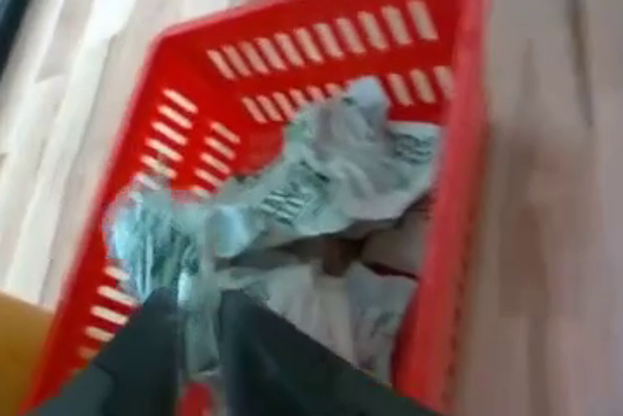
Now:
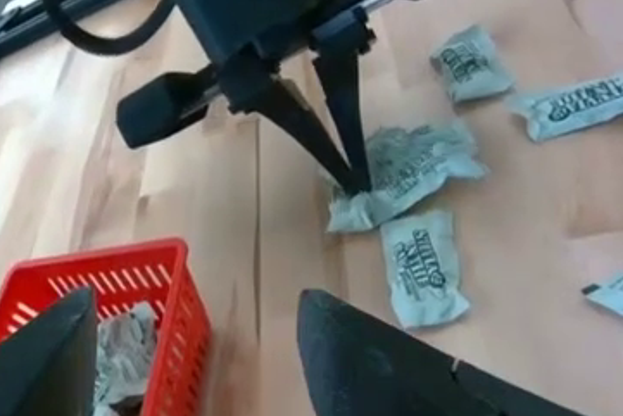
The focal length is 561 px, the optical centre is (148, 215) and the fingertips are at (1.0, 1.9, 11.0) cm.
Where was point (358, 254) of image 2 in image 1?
out of view
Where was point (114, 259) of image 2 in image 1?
[323, 1]
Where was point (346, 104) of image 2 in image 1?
out of view
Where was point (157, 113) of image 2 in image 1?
out of view
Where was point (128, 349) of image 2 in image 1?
[349, 150]
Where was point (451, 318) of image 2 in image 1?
out of view
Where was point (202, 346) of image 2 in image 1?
[482, 145]
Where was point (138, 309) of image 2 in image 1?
[359, 91]
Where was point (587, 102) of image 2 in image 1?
out of view
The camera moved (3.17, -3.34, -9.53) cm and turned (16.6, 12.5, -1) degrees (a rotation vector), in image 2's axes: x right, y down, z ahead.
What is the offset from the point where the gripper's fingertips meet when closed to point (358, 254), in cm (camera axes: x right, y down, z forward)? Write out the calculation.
Match in image 1: out of view, so can't triangulate
Depth: about 26.9 cm
Right of the camera = (x - centre x) * depth / focal length = (358 - 148) * 26.9 / 561 = 10.1 cm
Down from the camera = (y - centre y) * depth / focal length = (254 - 215) * 26.9 / 561 = 1.9 cm
Offset = (right, down, depth) - fingertips = (10.1, 1.9, 26.9) - (1.0, 1.9, 11.0) = (9.1, 0.0, 15.9) cm
Would the fingertips close on that exact spot? no
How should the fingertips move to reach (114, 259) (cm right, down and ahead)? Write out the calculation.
Match in image 1: (323, 1)
Lens distortion: small
Corrected for the turn = (323, 1) rotated by (-16.6, -12.5, 1) degrees = (190, 180)
Disparity in y = 180 - 259 = -79 px
Pixels from centre = 180 - 215 = -35 px
Depth = (focal length * move down - pixels from centre * move ahead) / disparity = (561 * (-3.34) - (-35) * (-9.53)) / (-79) = (-1873.74 - 333.55) / (-79) = -2207.29 / (-79) = 27.9 cm
Right of the camera = (x - centre x) * depth / focal length = (114 - 148) * 27.9 / 561 = -1.7 cm
Down from the camera = (y - centre y) * depth / focal length = (259 - 215) * 27.9 / 561 = 2.2 cm
Offset = (right, down, depth) - fingertips = (-1.7, 2.2, 27.9) - (1.0, 1.9, 11.0) = (-2.7, 0.3, 16.9) cm
Would the fingertips close on that exact spot? no
